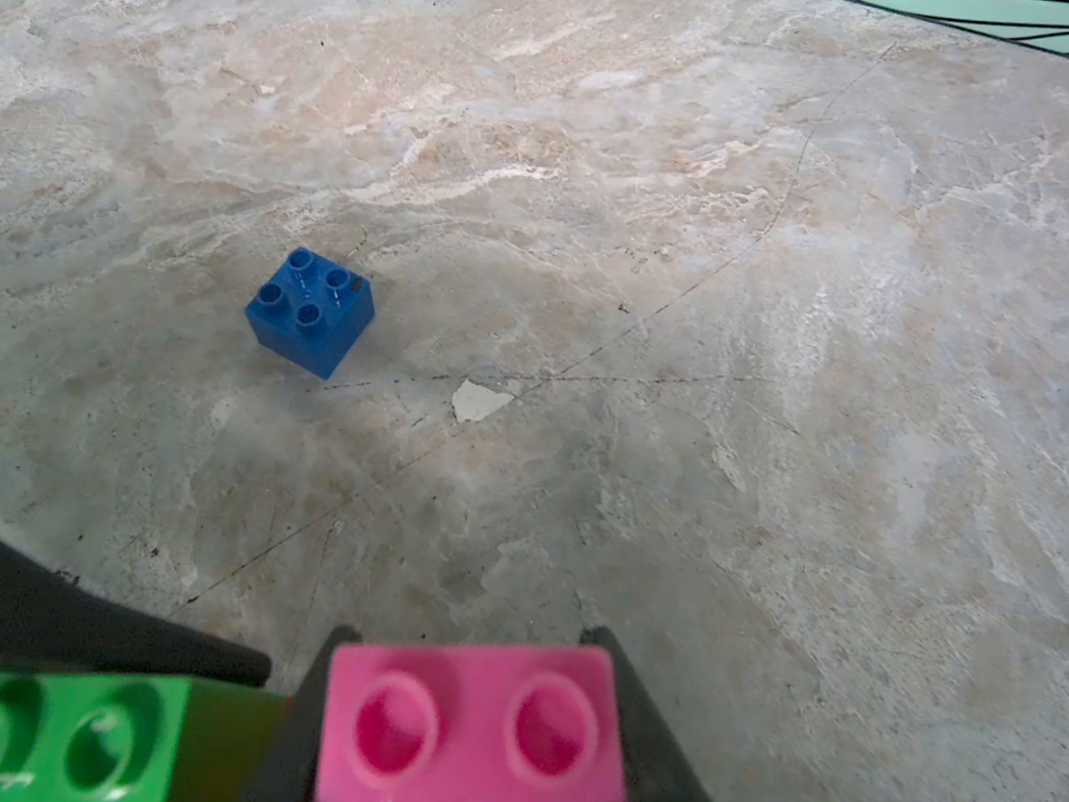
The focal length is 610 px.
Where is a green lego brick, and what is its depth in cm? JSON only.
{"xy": [85, 767], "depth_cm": 7.2}
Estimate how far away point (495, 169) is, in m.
0.280
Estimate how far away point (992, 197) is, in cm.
27.7
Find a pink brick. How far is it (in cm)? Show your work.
Position in the image: (473, 741)
Edge pixels: (320, 755), (620, 755)
Apparent span = 620 − 320 = 300 px
Real span ≈ 3.2 cm
Distance from the camera = focal length × real span / apparent span = 610 × 3.2 / 300 = 6.5 cm
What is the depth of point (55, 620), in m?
0.082
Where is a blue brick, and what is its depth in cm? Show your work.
Position in the image: (309, 312)
Edge pixels: (279, 353), (342, 266)
Apparent span = √((342 − 279)² + (353 − 266)²) = 107 px
Real span ≈ 3.6 cm
Distance from the camera = focal length × real span / apparent span = 610 × 3.6 / 107 = 20.5 cm
